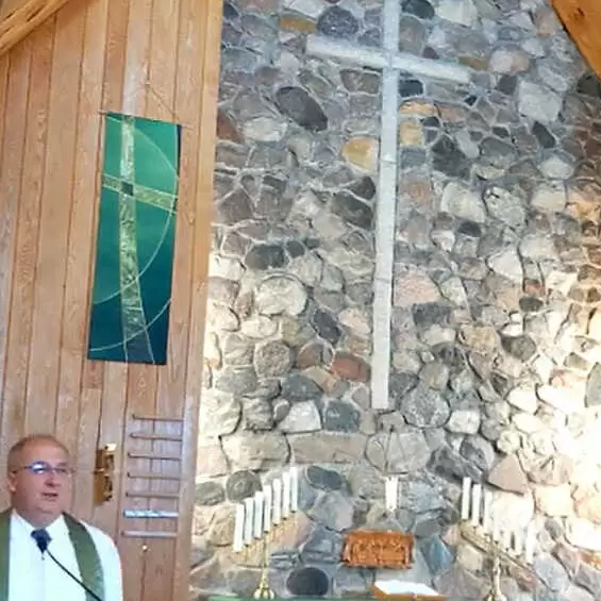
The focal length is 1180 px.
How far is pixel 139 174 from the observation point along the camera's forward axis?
18.4ft

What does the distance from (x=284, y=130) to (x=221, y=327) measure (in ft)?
3.87

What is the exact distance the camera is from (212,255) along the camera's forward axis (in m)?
6.18

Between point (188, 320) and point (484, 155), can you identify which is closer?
point (188, 320)

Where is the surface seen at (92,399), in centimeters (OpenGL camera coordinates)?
(-93, -44, -531)

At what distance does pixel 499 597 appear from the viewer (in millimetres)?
6187

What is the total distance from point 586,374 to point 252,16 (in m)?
2.81

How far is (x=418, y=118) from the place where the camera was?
686 centimetres

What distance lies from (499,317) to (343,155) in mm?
1285

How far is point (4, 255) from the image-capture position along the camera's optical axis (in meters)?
5.32

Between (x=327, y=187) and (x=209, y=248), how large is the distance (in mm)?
1118

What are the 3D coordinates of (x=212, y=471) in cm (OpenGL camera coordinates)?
(-44, -86, -595)

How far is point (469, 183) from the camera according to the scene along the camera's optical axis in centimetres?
687

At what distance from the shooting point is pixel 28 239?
5.37m

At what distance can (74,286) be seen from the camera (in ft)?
17.7

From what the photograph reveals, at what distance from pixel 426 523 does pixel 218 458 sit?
1.19 m

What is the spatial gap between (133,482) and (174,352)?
629mm

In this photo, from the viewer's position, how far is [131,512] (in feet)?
17.2

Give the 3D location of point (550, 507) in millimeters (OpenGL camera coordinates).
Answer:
(1413, -1173, -6608)

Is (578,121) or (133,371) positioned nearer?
(133,371)

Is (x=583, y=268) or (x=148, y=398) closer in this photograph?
(x=148, y=398)
